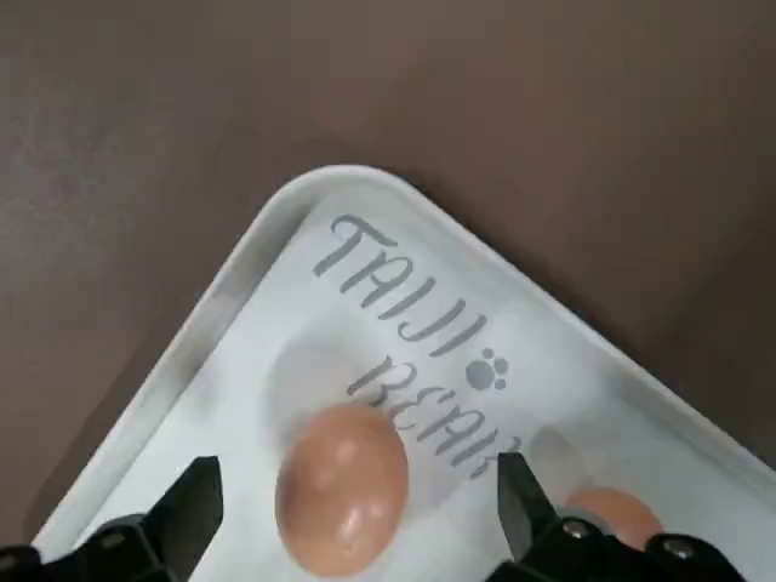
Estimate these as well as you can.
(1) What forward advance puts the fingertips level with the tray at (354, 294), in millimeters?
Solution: 15 millimeters
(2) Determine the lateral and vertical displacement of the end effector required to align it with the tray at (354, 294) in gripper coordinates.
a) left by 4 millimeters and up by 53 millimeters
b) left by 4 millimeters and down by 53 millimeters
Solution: a) left by 4 millimeters and up by 53 millimeters
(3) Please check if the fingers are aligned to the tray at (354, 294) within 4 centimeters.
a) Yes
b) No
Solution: b) No
